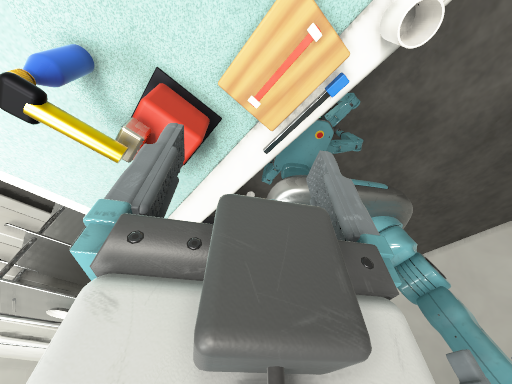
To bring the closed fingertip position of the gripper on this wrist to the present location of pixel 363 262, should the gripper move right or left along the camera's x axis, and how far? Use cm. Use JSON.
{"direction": "right", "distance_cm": 4.2}

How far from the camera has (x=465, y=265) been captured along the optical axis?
2.11m

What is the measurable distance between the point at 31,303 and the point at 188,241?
6.188ft

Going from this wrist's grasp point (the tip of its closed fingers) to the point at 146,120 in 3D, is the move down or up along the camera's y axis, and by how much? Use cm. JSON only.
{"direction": "up", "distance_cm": 11.9}

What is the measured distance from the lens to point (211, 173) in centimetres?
70.9

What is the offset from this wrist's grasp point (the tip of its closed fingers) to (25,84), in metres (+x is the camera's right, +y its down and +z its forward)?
(-0.335, -0.130, 0.156)

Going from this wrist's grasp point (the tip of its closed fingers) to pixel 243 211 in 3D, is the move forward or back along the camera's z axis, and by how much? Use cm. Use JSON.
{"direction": "back", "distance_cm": 10.3}

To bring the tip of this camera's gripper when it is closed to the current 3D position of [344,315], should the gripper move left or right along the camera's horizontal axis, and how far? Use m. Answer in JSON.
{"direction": "right", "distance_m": 0.020}

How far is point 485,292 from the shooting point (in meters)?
1.93

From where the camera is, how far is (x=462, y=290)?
204.2 cm

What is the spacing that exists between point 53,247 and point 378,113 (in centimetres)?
221.7

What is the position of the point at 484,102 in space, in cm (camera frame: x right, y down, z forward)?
(138.5, -54.2, 128.4)

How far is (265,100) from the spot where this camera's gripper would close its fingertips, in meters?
0.40

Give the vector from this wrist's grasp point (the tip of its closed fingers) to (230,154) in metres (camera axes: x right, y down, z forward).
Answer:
(-0.076, -0.089, 0.503)

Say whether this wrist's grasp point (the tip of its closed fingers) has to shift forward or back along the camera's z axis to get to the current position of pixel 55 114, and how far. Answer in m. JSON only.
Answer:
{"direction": "forward", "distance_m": 0.181}

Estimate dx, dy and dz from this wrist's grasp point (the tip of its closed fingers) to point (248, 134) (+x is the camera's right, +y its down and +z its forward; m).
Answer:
(-0.018, -0.139, 0.458)

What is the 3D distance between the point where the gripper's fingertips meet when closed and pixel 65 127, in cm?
36.8

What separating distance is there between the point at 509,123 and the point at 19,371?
4.19 metres

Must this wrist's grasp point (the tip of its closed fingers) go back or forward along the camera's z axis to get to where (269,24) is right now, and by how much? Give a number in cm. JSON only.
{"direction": "forward", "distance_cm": 25.7}

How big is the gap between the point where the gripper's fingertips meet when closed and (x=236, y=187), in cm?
60.1
